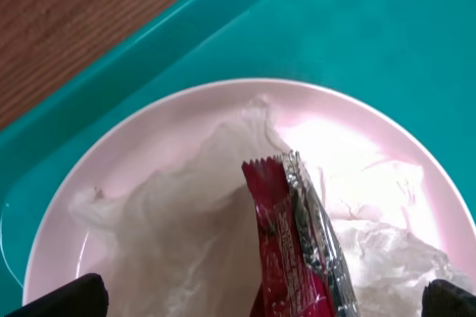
Cropping slivers off the image's lower edge, which object is lost sooner, the wrapper @ (310,301) or the white tissue @ (176,229)?
the wrapper
Which of the white tissue @ (176,229) or the wrapper @ (310,301) survives longer if the picture is cropped upward from its bottom?
the white tissue
Would moving the gripper rightward in the image take it from the wrapper @ (310,301) toward the white tissue @ (176,229)?
no
Sweeping a sheet leftward across the whole view, which ends up covered first: the white tissue @ (176,229) or the wrapper @ (310,301)?
the wrapper
Which border of the image, right or left, is farther from the teal tray @ (436,54)?
left
